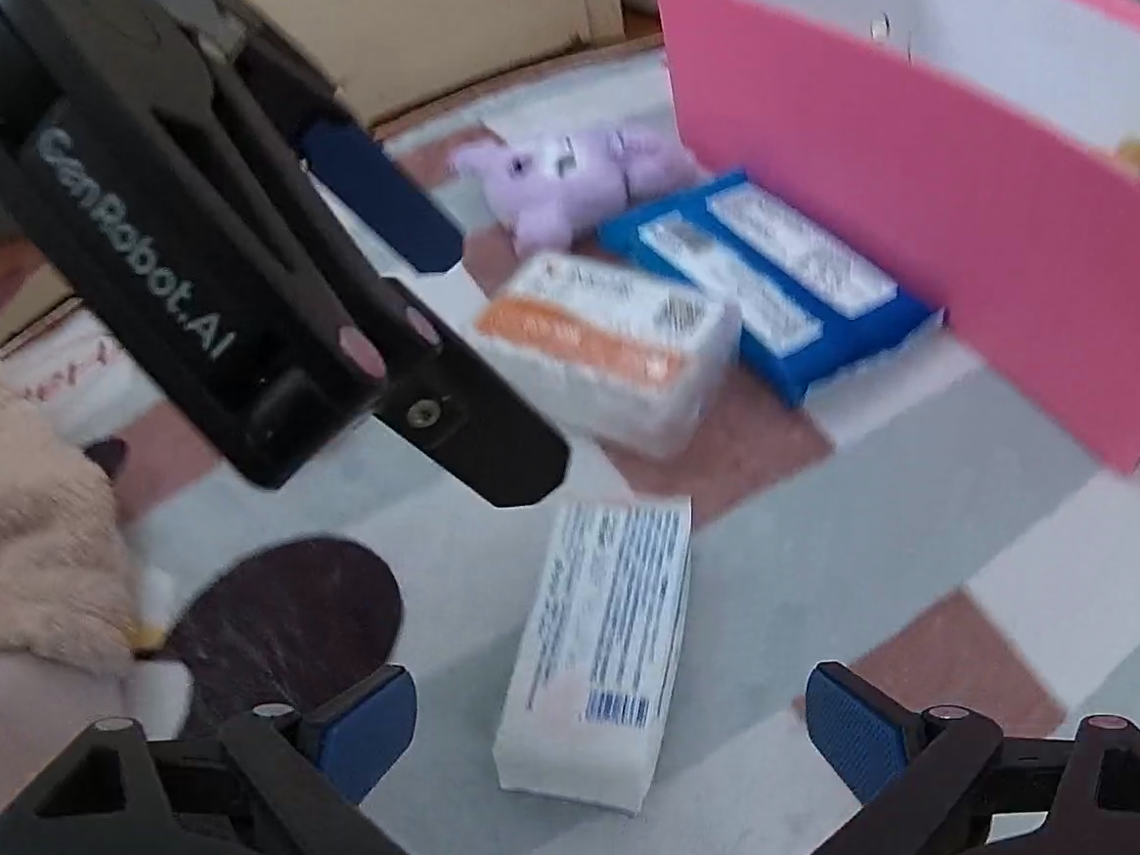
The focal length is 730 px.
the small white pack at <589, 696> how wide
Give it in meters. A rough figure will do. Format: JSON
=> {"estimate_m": 0.04}
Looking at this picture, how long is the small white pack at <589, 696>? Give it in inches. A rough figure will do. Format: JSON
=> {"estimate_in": 3}
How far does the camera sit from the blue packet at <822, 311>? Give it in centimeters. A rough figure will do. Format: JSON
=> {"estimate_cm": 26}
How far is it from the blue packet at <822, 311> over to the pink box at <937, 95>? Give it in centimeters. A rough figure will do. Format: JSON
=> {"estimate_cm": 10}
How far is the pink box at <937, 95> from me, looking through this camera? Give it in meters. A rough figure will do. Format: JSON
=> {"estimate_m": 0.20}
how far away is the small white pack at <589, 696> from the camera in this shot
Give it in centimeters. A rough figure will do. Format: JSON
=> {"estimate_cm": 19}
